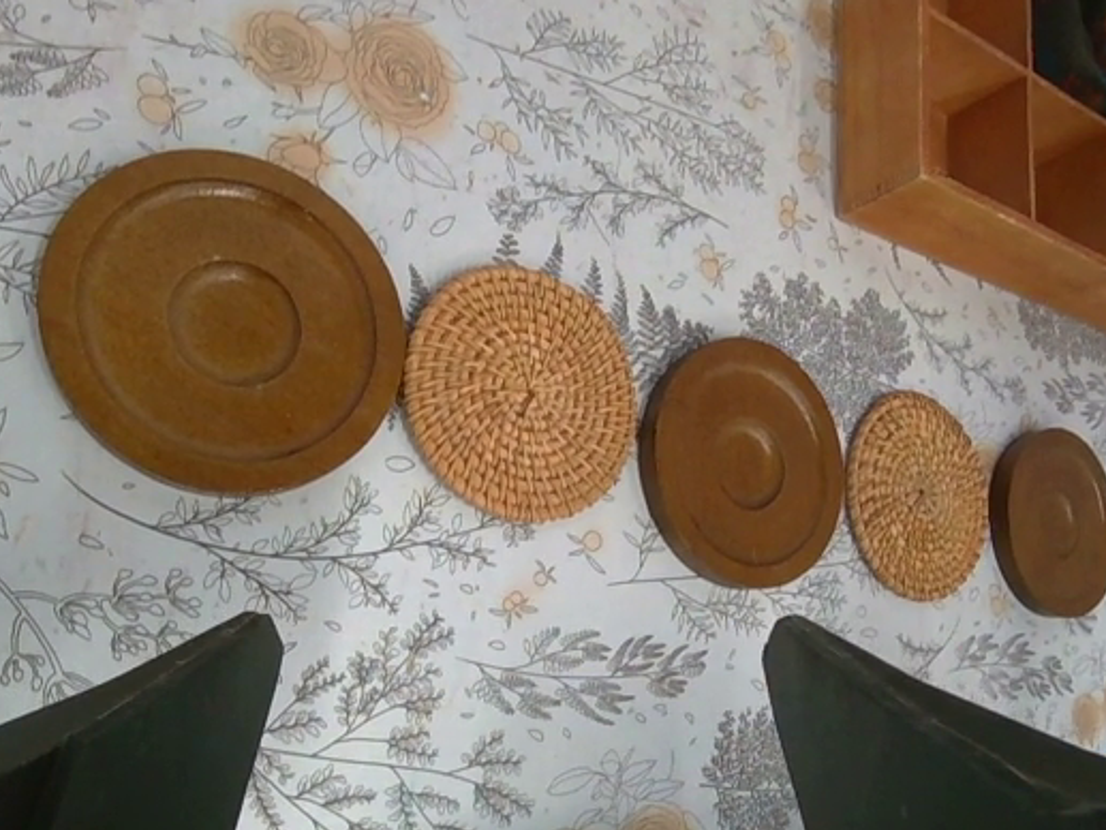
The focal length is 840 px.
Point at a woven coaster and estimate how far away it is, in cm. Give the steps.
Pixel: (518, 386)
Endpoints: (520, 270), (520, 520)
Size in the image = 520 - 270 = 250 px
Real size ≈ 9.5 cm
Distance = focal length × real size / size in the image = 840 × 9.5 / 250 = 31.9 cm
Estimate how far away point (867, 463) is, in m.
0.402
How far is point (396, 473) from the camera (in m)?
0.290
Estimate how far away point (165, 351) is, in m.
0.249
